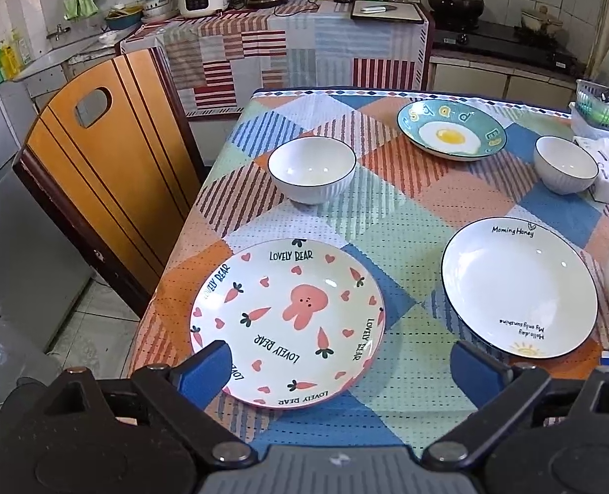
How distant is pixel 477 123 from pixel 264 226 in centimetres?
44.1

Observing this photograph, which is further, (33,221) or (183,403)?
(33,221)

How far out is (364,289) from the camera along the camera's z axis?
0.384 metres

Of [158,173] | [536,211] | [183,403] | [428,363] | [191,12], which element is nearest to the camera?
[183,403]

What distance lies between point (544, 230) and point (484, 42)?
1242mm

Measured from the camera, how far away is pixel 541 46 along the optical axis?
1203 millimetres

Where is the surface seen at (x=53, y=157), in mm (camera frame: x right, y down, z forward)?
(-384, -138, 455)

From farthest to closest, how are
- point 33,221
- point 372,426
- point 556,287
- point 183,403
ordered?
point 33,221
point 556,287
point 372,426
point 183,403

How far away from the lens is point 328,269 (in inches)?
16.31

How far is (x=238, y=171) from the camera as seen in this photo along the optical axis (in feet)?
1.903

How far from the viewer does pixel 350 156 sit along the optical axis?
19.36 inches

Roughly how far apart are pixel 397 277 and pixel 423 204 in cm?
13.5

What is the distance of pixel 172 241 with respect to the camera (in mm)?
773

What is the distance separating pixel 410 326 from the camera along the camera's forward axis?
1.229 feet

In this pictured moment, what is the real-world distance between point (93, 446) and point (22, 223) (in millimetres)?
1421

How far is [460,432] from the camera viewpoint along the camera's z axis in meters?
0.063

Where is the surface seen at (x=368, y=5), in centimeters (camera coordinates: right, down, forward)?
(23.9, -99.5, 126.7)

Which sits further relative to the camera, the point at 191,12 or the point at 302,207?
the point at 191,12

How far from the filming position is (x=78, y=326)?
1.275 m

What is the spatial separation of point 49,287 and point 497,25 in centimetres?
229.1

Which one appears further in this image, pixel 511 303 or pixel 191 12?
pixel 191 12

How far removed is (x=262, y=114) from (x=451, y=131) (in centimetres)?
36.5

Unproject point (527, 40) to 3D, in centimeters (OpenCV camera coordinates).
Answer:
(97.1, -94.8, 124.1)
